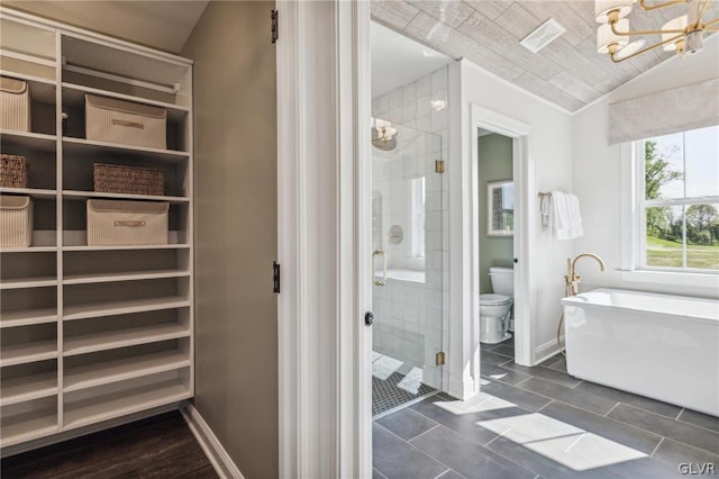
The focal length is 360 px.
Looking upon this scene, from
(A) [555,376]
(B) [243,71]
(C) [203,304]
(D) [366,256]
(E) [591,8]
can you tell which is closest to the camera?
(D) [366,256]

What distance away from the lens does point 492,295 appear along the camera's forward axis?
3980 mm

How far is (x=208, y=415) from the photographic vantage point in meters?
1.91

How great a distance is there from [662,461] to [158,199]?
310 cm

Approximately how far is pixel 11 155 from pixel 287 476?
200 cm

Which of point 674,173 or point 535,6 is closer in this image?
point 535,6

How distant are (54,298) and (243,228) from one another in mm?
1403

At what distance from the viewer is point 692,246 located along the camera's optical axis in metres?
3.09

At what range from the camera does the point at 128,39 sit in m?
2.26

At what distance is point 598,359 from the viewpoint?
2.79 metres

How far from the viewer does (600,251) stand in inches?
139

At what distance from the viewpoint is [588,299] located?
304 centimetres

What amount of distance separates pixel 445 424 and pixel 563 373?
1.43m

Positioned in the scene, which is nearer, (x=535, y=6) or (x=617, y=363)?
(x=535, y=6)

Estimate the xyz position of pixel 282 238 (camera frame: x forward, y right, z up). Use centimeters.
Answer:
(115, -25, 0)

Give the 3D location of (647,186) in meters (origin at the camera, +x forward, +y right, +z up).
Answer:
(3.35, 2.69, 0.50)

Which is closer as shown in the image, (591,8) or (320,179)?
(320,179)

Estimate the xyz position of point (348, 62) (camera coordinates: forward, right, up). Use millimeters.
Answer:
(1043, -31, 514)

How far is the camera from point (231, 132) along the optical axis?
163 cm

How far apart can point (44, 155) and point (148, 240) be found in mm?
726

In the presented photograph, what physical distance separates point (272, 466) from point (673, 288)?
3520 millimetres

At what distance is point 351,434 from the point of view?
1.04 m

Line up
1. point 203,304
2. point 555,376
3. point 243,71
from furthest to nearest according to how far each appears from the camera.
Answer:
point 555,376 → point 203,304 → point 243,71
